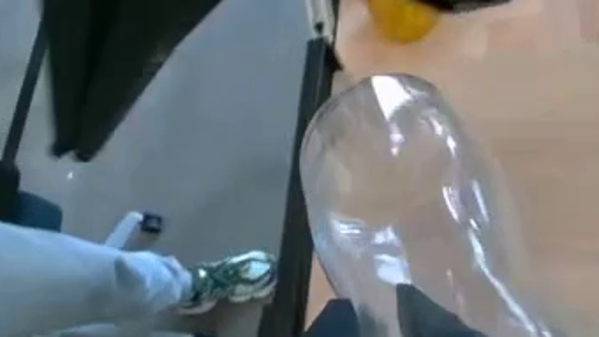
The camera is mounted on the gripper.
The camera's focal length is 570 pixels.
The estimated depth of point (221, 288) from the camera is 54in.
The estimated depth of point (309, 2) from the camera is 22in.
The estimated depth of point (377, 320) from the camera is 4in.
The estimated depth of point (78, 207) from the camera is 70in.
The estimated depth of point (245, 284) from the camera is 54in.
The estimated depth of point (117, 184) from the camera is 69in.
